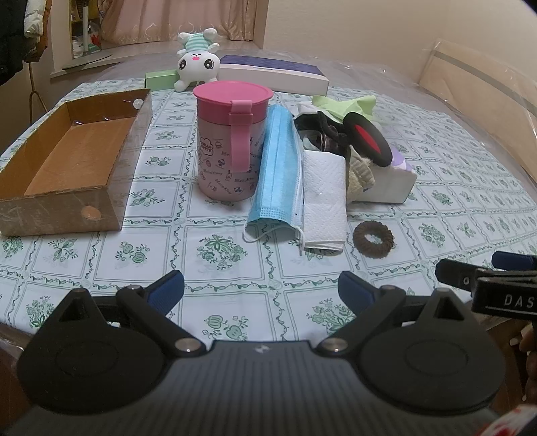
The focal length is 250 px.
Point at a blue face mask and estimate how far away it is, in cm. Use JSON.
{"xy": [278, 197], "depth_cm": 26.6}
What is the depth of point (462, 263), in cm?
13.4
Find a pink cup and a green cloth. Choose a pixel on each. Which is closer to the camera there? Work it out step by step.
Pink cup: pixel (232, 109), depth ≈ 23.3 cm
Green cloth: pixel (362, 105), depth ≈ 37.7 cm
Compare the depths: 23.3 < 37.7
Closer to the camera: pink cup
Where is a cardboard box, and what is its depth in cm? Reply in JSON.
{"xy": [157, 80], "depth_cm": 61.0}
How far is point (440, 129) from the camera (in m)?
0.716
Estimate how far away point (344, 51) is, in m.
1.331
